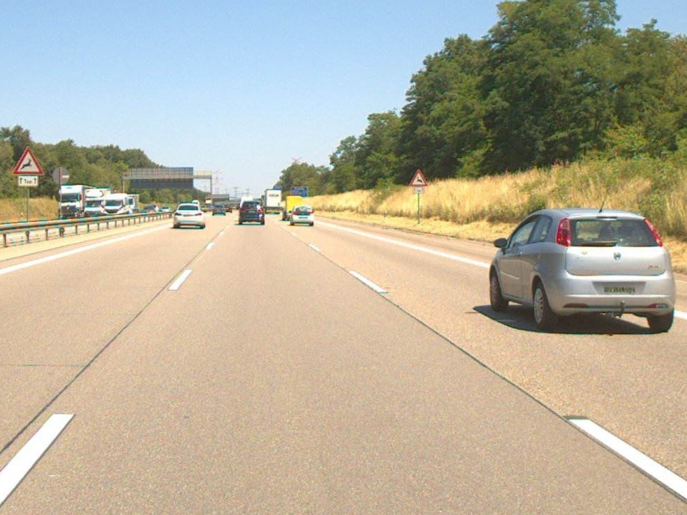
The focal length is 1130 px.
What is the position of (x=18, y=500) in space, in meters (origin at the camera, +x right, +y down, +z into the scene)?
(-1.67, 1.19, 5.76)

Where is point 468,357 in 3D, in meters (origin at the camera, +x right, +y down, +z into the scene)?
(1.23, 0.94, 11.37)

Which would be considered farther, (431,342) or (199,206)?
(199,206)

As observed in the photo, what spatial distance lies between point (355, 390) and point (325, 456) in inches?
96.3

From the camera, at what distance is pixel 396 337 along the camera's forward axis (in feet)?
43.0

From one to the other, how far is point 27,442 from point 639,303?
25.0ft

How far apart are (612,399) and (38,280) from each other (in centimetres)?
1460

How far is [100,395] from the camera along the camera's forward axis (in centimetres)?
892

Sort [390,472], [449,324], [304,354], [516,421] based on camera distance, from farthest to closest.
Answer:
[449,324]
[304,354]
[516,421]
[390,472]

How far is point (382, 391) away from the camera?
9.24 m

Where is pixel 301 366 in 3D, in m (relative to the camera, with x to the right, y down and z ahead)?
(-0.40, 0.97, 10.57)

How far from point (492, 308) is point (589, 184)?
96.2 ft

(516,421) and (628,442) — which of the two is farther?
(516,421)

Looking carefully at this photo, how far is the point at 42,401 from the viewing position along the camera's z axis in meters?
8.59

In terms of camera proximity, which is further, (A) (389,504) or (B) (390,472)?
(B) (390,472)

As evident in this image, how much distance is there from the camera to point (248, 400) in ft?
28.7

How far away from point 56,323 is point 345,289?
7.23m

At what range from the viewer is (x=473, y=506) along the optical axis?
5.75 meters

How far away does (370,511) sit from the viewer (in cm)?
568

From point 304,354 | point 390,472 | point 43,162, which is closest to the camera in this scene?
point 390,472

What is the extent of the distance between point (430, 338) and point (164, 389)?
4578mm

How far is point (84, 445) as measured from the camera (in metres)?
7.02

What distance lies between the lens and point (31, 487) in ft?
19.8
